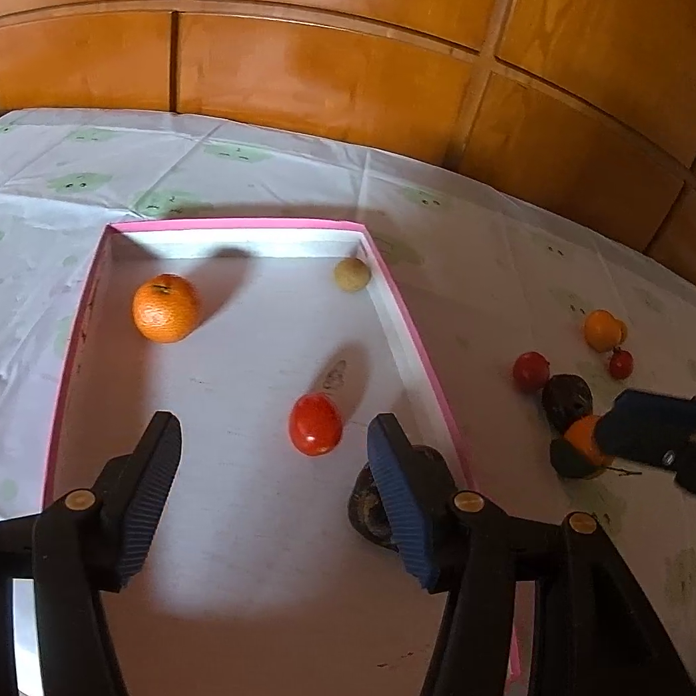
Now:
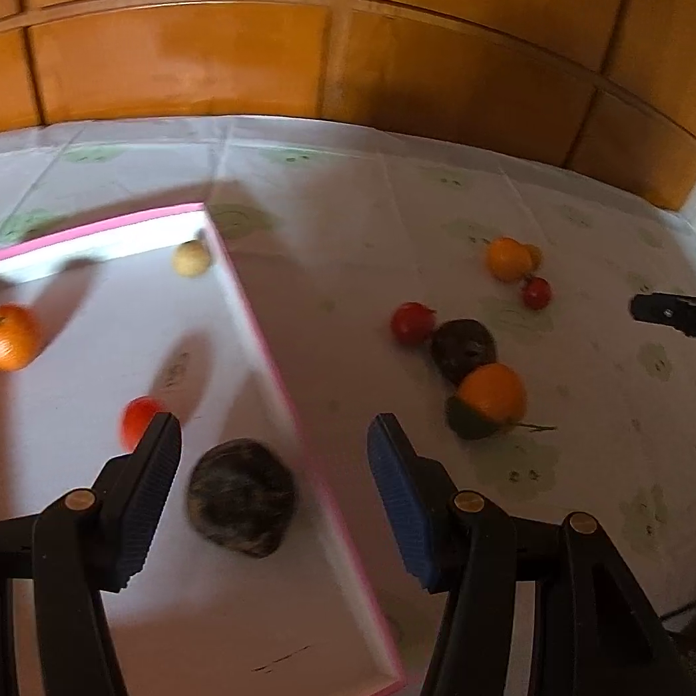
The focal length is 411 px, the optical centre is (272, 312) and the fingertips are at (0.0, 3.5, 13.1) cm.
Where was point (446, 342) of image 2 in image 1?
[556, 392]
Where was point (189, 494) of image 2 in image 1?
[357, 492]
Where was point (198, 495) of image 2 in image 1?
[371, 494]
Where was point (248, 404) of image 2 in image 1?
[400, 419]
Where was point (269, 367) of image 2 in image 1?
[431, 388]
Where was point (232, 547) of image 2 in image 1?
[389, 547]
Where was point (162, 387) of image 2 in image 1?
[320, 388]
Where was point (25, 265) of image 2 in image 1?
[176, 242]
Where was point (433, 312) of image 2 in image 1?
[548, 364]
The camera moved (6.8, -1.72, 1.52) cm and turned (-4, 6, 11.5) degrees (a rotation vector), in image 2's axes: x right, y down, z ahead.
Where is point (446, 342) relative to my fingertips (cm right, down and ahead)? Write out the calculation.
In image 1: (556, 392)
Lens distortion: too large to triangulate
Estimated depth ≈ 22.8 cm
Right of the camera ≈ 10.3 cm
Down from the camera ≈ 1.8 cm
From the fingertips = (right, down, depth) - fingertips = (10.3, 1.8, 22.8) - (0.0, 3.5, 13.1) = (10.3, -1.7, 9.7) cm
Between the fingers? no
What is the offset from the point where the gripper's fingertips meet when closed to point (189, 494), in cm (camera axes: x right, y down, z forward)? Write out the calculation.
In image 1: (357, 492)
Lens distortion: too large to triangulate
Estimated depth ≈ 15.6 cm
Right of the camera ≈ -3.5 cm
Down from the camera ≈ 7.5 cm
From the fingertips = (right, down, depth) - fingertips = (-3.5, 7.5, 15.6) - (0.0, 3.5, 13.1) = (-3.5, 4.0, 2.5) cm
Between the fingers? no
